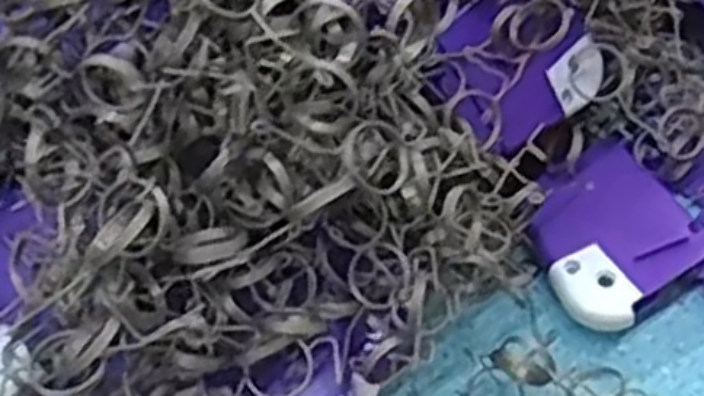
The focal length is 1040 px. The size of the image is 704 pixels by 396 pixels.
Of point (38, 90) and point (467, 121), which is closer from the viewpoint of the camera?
point (38, 90)

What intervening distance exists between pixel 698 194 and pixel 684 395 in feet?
0.251

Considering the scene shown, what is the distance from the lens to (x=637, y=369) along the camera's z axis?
33.1cm

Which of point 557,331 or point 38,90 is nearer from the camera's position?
point 38,90

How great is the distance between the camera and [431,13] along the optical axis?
0.885 feet

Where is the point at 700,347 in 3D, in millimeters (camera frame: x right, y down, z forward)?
(114, 49, 336)

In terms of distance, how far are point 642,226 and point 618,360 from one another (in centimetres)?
4.5

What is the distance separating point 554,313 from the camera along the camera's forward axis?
0.340 m

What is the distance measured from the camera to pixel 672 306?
34.5 cm

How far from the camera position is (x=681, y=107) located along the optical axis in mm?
347

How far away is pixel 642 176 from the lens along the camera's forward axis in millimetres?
350

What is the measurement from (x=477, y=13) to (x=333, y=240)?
83 millimetres

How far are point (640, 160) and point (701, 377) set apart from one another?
0.257 feet

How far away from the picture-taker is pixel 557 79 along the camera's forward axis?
33.2 centimetres

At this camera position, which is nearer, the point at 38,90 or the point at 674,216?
the point at 38,90

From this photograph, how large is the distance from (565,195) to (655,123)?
1.73 inches

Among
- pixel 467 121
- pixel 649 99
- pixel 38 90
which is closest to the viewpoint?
pixel 38 90

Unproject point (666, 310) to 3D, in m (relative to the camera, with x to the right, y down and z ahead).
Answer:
(0.106, 0.038, 0.344)

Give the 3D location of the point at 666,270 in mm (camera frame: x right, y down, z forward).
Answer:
(101, 23, 331)

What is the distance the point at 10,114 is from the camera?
263 millimetres

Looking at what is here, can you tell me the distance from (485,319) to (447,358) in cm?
1.9

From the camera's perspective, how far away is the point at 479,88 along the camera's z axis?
0.995ft

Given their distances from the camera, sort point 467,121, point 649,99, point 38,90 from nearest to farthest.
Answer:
point 38,90
point 467,121
point 649,99
